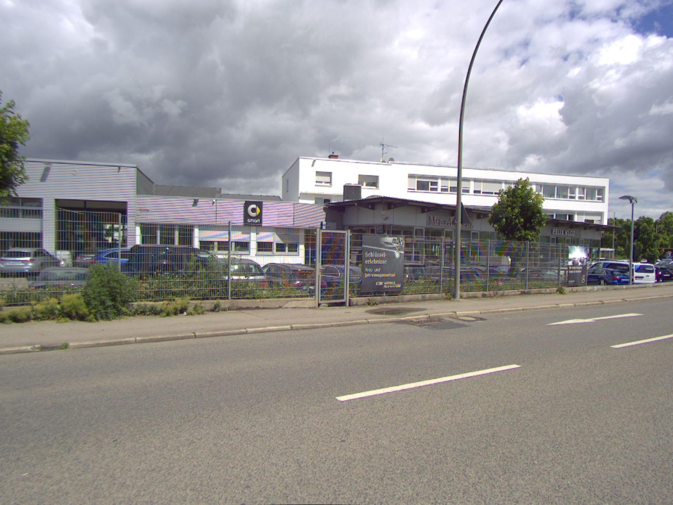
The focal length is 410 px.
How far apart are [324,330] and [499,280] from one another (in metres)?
11.0

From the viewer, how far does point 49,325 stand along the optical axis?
24.0ft

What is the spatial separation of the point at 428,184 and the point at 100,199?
3365cm

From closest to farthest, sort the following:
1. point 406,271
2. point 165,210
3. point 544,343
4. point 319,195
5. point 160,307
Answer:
point 544,343 → point 160,307 → point 406,271 → point 165,210 → point 319,195

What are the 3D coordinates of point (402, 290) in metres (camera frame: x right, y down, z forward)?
(2.17, 1.21, 13.81)

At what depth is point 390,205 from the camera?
29.2 metres

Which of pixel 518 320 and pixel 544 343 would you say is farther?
pixel 518 320

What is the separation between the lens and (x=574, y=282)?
20.1 m

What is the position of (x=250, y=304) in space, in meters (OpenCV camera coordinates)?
(-2.22, 1.28, 10.49)

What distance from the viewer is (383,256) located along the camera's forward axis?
1299cm

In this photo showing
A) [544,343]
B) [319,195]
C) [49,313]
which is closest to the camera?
[544,343]

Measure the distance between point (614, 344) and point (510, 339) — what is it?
1.73 m

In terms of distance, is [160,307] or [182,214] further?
[182,214]

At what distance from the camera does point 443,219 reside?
32846 millimetres

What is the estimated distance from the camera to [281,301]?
36.0 ft

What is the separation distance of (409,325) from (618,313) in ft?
22.6

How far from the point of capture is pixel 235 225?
2802cm

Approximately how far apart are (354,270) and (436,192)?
35.0 meters

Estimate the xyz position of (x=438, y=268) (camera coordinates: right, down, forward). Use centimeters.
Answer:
(348, 54, 1442)

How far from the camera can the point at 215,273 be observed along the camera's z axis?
1045cm

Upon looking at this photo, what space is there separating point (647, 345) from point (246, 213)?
2386 cm

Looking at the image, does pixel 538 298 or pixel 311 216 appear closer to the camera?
pixel 538 298

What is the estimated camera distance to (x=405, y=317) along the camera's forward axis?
10.1 metres
